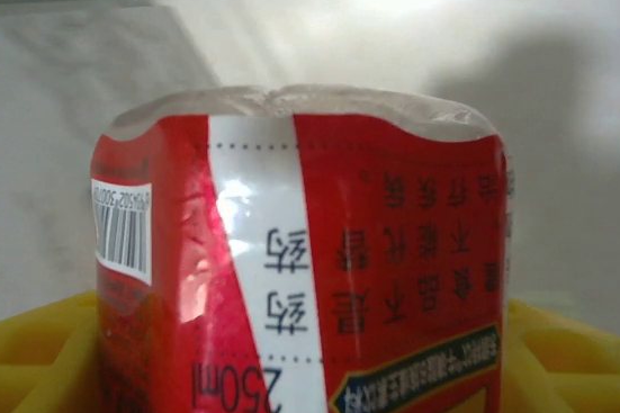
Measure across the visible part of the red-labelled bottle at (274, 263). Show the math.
Real size ~ 6.0 cm
Edges: (98, 263), (504, 263)
Apparent size = 504 - 98 = 406 px
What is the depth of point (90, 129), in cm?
39.4
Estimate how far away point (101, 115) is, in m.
0.412
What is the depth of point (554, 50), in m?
0.467
